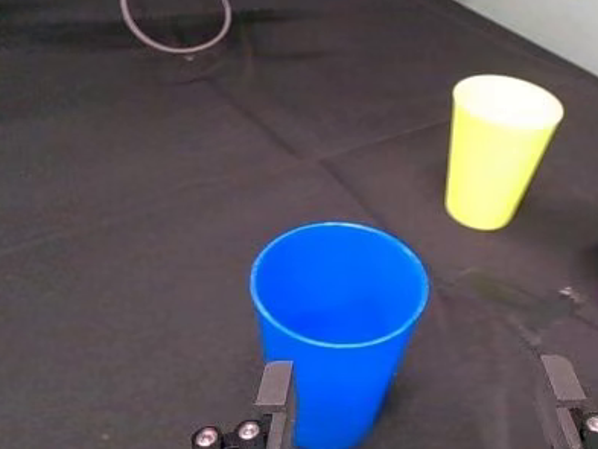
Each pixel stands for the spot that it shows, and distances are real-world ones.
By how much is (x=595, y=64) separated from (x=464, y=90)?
613 millimetres

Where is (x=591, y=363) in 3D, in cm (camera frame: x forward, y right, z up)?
(29.2, 14.8, -7.1)

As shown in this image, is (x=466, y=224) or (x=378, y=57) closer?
(x=466, y=224)

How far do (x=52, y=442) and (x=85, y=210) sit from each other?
148mm

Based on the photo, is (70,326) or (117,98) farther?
(117,98)

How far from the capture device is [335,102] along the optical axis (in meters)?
0.487

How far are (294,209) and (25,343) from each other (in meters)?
0.161

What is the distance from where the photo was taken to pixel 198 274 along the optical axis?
0.334 metres

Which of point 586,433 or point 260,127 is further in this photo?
point 260,127

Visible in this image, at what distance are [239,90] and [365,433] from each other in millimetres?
318

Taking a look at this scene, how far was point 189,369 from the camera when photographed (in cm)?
28.8

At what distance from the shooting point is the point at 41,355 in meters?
0.292

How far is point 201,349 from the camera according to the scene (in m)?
0.297

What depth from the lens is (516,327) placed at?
0.309 m

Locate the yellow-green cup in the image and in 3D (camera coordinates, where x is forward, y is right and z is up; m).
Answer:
[498, 149], at (0.322, 0.111, 0.041)

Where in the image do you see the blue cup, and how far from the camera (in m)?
[340, 329], 0.276 m

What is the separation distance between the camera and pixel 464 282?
0.334 meters

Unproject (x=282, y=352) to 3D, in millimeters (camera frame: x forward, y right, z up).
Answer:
(211, -5, -44)

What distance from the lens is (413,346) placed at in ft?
0.982
